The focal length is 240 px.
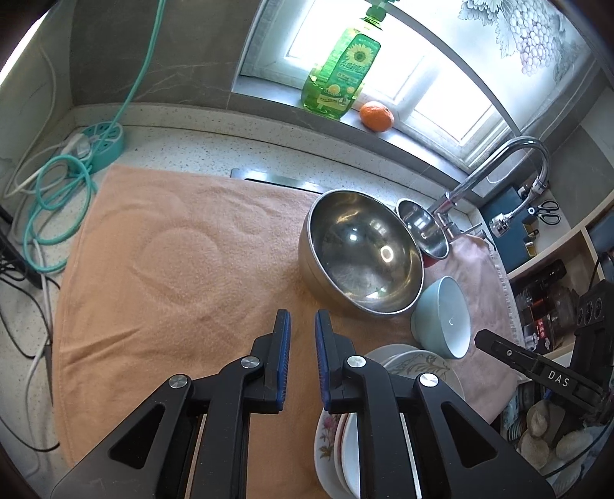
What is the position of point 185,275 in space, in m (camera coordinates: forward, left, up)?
(0.210, 0.114, -0.019)

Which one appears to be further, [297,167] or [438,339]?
[297,167]

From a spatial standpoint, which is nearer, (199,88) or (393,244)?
(393,244)

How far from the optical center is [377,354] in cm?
22.1

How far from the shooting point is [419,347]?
272mm

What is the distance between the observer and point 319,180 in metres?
0.42

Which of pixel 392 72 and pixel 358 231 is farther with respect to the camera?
pixel 392 72

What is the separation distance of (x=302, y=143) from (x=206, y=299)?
1.157 ft

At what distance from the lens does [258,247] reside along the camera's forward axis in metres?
0.26

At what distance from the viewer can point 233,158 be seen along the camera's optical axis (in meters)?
0.36

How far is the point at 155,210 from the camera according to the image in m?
0.23

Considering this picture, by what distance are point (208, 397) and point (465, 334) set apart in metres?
0.33

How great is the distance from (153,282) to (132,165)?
0.23 meters

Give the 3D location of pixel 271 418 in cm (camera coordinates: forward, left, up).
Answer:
(17.6, 2.9, -14.8)

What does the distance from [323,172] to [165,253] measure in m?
0.33

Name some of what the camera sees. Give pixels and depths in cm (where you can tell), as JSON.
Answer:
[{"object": "pale blue bowl", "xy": [445, 319]}, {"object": "stacked plates", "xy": [415, 365], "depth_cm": 21.8}, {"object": "large steel bowl", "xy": [361, 250], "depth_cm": 26.7}, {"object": "red bowl", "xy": [422, 234], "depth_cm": 35.4}, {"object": "faucet", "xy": [477, 176], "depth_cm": 33.2}, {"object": "orange towel", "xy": [173, 261], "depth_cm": 21.1}]

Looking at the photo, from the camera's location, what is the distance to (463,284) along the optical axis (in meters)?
0.39

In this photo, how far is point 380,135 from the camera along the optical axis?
0.45 meters
